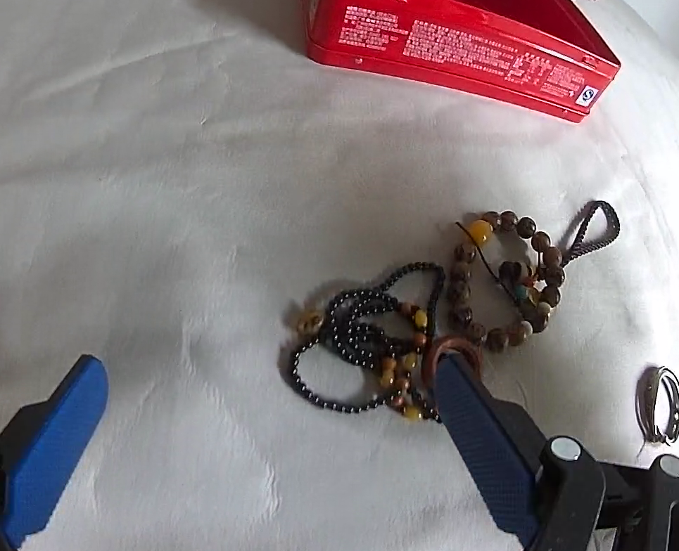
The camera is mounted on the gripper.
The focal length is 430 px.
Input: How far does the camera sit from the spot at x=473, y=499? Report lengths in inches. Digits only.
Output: 6.4
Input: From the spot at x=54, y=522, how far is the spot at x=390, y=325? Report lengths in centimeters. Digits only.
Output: 16.1
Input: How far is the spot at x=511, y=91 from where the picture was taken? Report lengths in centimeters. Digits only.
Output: 28.5
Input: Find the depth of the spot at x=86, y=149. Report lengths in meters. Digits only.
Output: 0.187
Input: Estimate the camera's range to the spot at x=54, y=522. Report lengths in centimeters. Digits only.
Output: 11.6
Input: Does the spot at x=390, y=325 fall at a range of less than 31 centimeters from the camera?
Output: yes
